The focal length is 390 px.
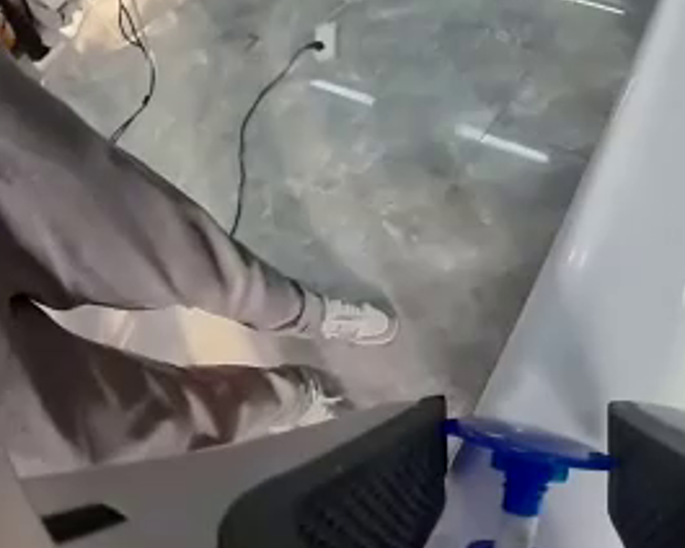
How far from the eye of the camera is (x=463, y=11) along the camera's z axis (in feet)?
4.205

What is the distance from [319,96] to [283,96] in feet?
0.509

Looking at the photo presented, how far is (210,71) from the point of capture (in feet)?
5.506

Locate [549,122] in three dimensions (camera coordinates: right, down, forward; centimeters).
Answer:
(58.7, -45.1, 98.5)

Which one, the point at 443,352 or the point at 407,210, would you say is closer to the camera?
the point at 443,352

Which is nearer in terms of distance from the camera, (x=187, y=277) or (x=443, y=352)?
(x=187, y=277)

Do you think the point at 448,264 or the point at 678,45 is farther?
the point at 448,264

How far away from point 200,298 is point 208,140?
3.527 feet

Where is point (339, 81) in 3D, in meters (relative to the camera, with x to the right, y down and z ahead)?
(-0.047, -0.678, 1.355)

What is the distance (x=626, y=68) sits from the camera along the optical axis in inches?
36.66

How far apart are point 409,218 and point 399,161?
0.196m

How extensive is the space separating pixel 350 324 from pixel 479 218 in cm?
42.6

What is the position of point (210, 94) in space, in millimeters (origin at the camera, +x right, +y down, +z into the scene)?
(-582, -699, 1609)

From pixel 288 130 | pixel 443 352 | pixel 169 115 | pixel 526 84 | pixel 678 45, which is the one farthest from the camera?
pixel 169 115

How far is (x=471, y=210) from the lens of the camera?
99.9 cm

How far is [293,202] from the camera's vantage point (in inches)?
48.82

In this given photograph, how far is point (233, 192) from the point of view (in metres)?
1.356

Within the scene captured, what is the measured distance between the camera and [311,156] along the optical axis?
1.276m

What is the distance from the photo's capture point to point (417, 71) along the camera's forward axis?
4.078 ft

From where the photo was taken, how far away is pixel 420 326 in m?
0.971

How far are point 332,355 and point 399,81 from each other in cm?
90.1

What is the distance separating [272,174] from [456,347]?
800 millimetres

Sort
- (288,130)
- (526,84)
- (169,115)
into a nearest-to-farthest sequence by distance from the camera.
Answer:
(526,84)
(288,130)
(169,115)
